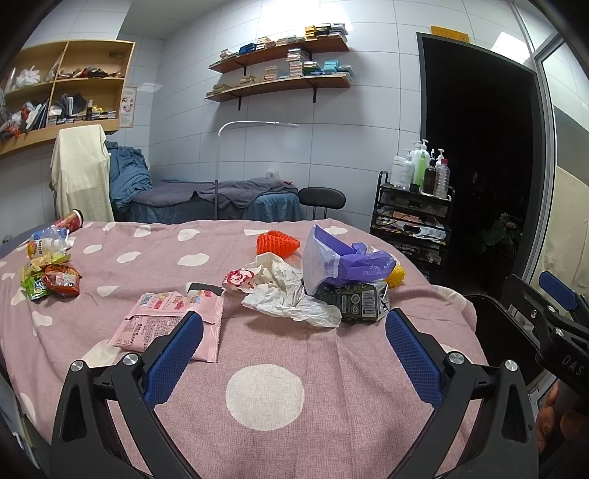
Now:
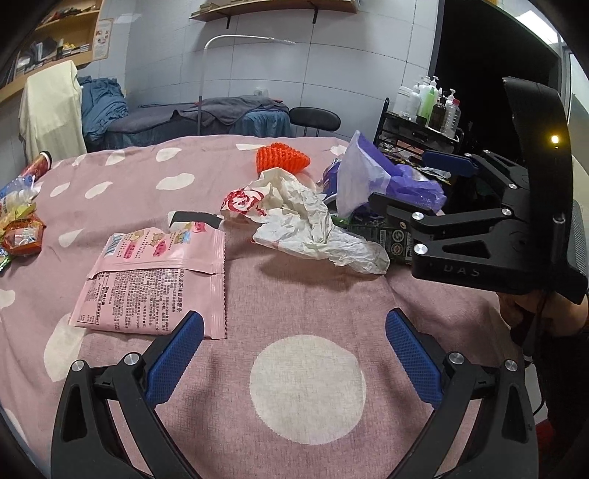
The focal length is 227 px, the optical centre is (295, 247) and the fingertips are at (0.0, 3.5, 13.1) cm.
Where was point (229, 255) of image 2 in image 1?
[227, 314]
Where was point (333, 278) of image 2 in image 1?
[298, 331]
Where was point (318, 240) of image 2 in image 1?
[287, 305]
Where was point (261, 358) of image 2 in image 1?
[236, 375]
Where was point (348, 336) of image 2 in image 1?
[299, 367]
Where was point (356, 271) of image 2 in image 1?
[313, 325]
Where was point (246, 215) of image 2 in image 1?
[239, 288]
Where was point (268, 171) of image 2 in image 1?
[262, 255]
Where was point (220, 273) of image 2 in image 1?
[218, 324]
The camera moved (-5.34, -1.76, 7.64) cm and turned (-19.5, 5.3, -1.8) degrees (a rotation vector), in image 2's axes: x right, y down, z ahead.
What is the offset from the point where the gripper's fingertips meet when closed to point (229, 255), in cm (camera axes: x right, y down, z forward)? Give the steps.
Match in image 1: (227, 314)
Lens distortion: too large to triangulate
Depth: about 19.3 cm
Right of the camera: about -5.8 cm
Down from the camera: about 0.7 cm
From the fingertips = (right, down, depth) - fingertips = (-5.8, 0.7, 19.3) - (0.0, 3.5, 13.1) = (-5.8, -2.8, 6.2) cm
Between the fingers? no
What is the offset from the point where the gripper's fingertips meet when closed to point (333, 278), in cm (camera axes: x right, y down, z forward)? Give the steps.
Match in image 1: (298, 331)
Lens distortion: small
Without the rotation = (298, 331) rotated by (19.5, -5.3, 1.8) degrees = (276, 250)
Shift in x = 276 - 333 = -57 px
Pixels from centre = 276 - 295 = -19 px
Depth = (focal length * move right - pixels from centre * move ahead) / shift = (227 * (-5.34) - (-19) * 7.64) / (-57) = (-1212.18 - (-145.16)) / (-57) = -1067.02 / (-57) = 18.7 cm
Right of the camera = (x - centre x) * depth / focal length = (333 - 295) * 18.7 / 227 = 3.1 cm
Down from the camera = (y - centre y) * depth / focal length = (278 - 247) * 18.7 / 227 = 2.6 cm
From the fingertips = (right, down, depth) - fingertips = (3.1, 2.6, 18.7) - (0.0, 3.5, 13.1) = (3.1, -0.9, 5.6) cm
Between the fingers? no
